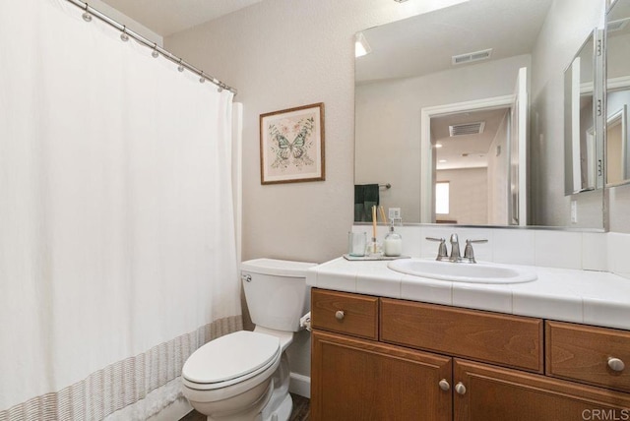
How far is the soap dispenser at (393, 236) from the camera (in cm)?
145.5
